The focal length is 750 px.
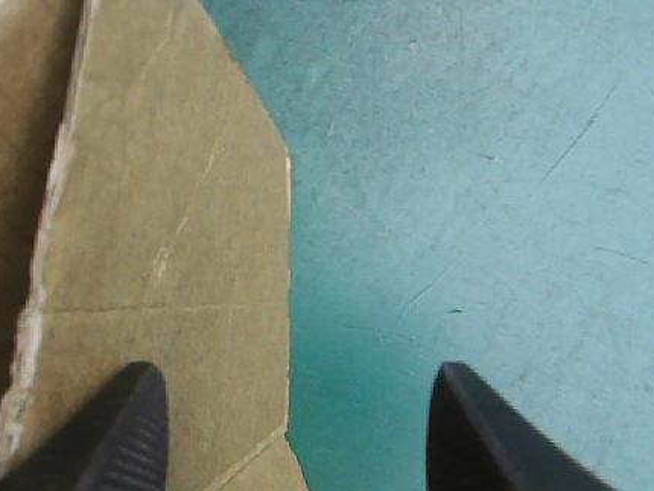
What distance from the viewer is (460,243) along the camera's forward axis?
268 millimetres

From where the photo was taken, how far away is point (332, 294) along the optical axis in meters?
0.27

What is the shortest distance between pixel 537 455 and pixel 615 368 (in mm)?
186

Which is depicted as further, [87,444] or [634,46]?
[634,46]

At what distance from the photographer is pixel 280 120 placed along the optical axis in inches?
10.80

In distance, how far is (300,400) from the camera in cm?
26.6

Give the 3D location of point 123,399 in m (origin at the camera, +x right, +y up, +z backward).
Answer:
(-0.028, -0.021, -0.103)

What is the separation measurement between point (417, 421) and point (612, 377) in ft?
0.22

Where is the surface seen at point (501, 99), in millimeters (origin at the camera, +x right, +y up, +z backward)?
(62, 52, -271)

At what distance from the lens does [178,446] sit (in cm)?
15.9

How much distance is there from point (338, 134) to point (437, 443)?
0.567 feet

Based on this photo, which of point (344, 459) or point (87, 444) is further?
point (344, 459)

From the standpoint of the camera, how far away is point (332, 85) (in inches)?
10.80

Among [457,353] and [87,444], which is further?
[457,353]

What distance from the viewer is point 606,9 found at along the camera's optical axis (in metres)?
0.27

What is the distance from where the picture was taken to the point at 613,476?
0.26 metres

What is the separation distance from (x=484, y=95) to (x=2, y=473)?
0.22 m

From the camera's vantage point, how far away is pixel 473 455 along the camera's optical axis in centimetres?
9.8

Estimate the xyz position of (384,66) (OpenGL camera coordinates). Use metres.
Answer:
(0.021, 0.066, -0.274)

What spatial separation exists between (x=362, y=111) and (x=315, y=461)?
0.411 feet
